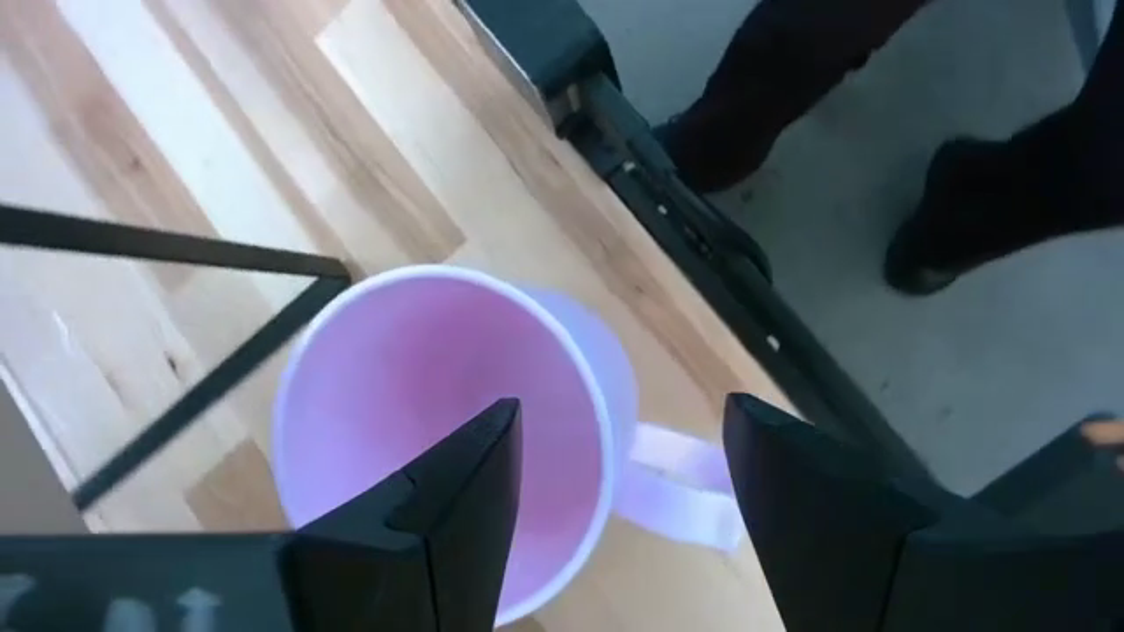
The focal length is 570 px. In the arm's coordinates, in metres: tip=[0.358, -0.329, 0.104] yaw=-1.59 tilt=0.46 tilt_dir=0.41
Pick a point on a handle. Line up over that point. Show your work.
Handle: at (677, 499)
Where the gripper would land: (653, 391)
Gap right in the picture ≈ 0.010 m
Gap up in the picture ≈ -0.021 m
Picture right, in the arm's axes = (cos(yaw), sin(yaw)) = (cos(-1.59), sin(-1.59)) = (-0.019, -1.000)
Picture up, in the arm's axes = (-sin(yaw), cos(yaw)) = (1.000, -0.019)
Move = gap right * picture right + gap up * picture up = 0.010 * (-0.019, -1.000) + (-0.021) * (1.000, -0.019) = (-0.021, -0.010) m
Target = tip + move = (0.358, -0.329) + (-0.021, -0.010) = (0.337, -0.339) m
Distance to move = sqrt((-0.021)^2 + (-0.010)^2) = 0.023 m
Lined up before the move (within 0.02 m)? 0.023 >= 0.02, so no
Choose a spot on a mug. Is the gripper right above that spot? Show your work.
Mug: at (434, 341)
Where the gripper would land: (653, 391)
Gap right in the picture ≈ -0.065 m
Gap up in the picture ≈ 0.018 m
Picture right, in the arm's axes = (cos(yaw), sin(yaw)) = (cos(-1.59), sin(-1.59)) = (-0.019, -1.000)
Picture up, in the arm's axes = (-sin(yaw), cos(yaw)) = (1.000, -0.019)
Move = gap right * picture right + gap up * picture up = -0.065 * (-0.019, -1.000) + 0.018 * (1.000, -0.019) = (0.019, 0.065) m
Target = tip + move = (0.358, -0.329) + (0.019, 0.065) = (0.377, -0.264) m
Distance to move = sqrt(0.019^2 + 0.065^2) = 0.068 m
Lined up (within 0.02 m)? 0.068 >= 0.02, so no
